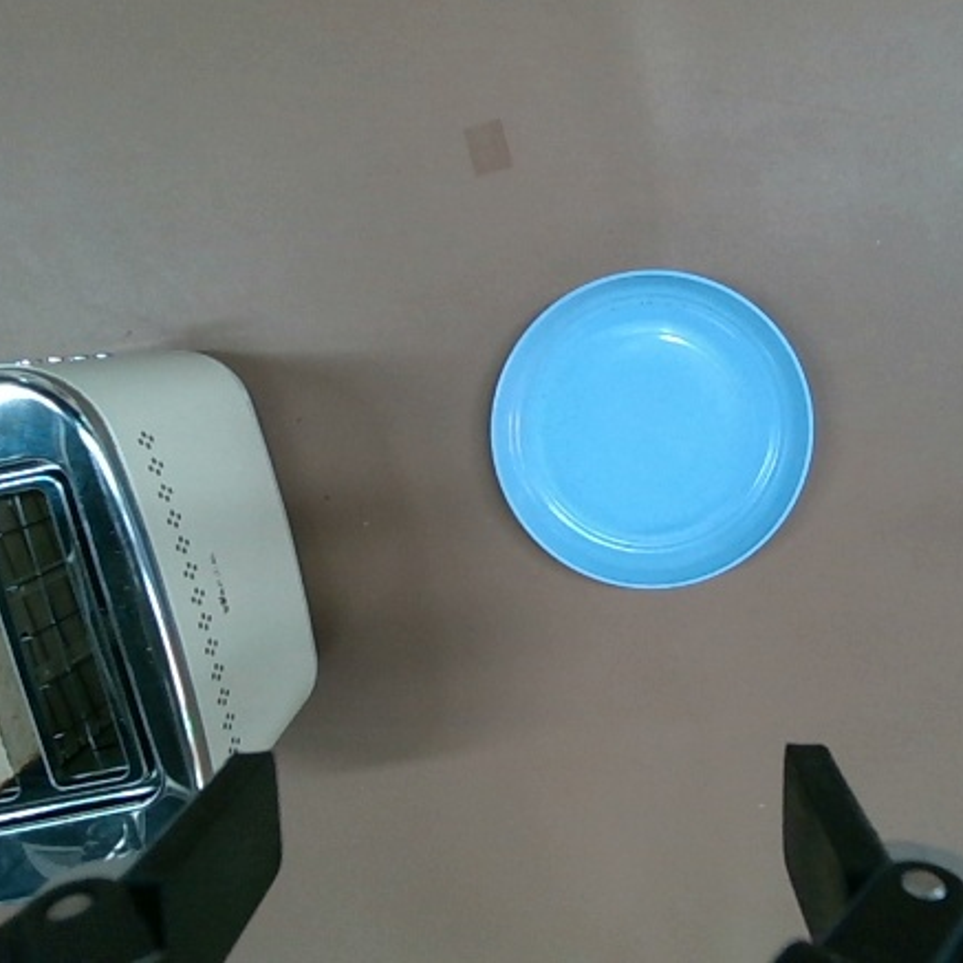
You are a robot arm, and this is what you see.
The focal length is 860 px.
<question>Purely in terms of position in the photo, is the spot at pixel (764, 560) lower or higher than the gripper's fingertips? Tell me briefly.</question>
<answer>In the photo, the spot at pixel (764, 560) appears higher than the gripper's fingertips.</answer>
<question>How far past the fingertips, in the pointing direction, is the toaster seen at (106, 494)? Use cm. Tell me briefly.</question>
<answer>20.8 cm ahead.</answer>
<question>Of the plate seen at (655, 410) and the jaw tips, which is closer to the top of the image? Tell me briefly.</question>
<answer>The plate seen at (655, 410) is nearer the top of the image than the jaw tips.</answer>
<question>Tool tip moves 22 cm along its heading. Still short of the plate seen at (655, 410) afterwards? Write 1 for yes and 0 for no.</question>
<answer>1</answer>
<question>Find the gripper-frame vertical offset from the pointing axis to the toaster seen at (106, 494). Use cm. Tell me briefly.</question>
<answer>2.2 cm up.</answer>
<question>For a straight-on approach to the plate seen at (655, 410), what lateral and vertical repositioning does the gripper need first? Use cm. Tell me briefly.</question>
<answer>Move 5.0 cm to the right and 4.9 cm up.</answer>
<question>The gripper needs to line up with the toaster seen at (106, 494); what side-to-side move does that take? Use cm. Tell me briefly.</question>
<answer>Roughly 20.1 cm to the left for the toaster seen at (106, 494).</answer>
